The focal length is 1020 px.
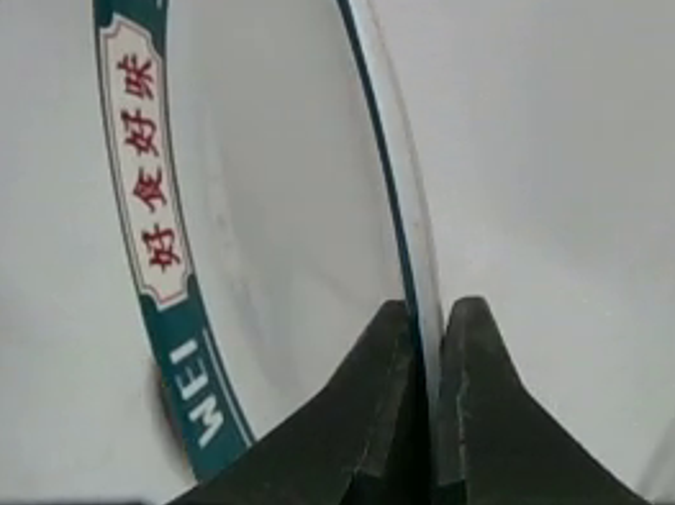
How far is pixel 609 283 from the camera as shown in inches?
17.90

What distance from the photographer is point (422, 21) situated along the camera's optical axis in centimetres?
54.3

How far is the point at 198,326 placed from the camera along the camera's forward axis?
0.914ft

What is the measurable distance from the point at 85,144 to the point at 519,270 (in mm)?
296

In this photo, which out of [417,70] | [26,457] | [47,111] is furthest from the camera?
[47,111]

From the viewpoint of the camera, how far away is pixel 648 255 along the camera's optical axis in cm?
45.0

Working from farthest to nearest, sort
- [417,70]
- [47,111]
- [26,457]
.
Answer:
[47,111]
[26,457]
[417,70]

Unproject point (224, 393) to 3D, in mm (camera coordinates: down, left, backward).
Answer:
(36, 28, -273)

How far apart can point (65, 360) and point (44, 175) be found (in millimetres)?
121

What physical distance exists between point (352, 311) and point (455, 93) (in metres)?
0.32

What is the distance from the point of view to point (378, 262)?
20.6 cm

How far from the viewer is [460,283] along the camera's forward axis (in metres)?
0.49

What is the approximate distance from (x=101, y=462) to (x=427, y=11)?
29.8 centimetres

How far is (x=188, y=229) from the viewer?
0.27m

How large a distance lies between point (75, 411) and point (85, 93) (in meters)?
0.20

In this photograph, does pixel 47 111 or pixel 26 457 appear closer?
pixel 26 457

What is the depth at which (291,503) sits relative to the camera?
7.9 centimetres

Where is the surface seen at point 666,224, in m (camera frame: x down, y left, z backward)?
(-0.013, -0.150, -0.449)

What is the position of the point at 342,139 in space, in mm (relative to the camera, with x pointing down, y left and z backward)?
(-23, -1, -206)

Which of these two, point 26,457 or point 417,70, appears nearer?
point 417,70

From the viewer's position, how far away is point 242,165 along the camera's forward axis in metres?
0.24

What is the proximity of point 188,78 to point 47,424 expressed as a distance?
1.273 ft
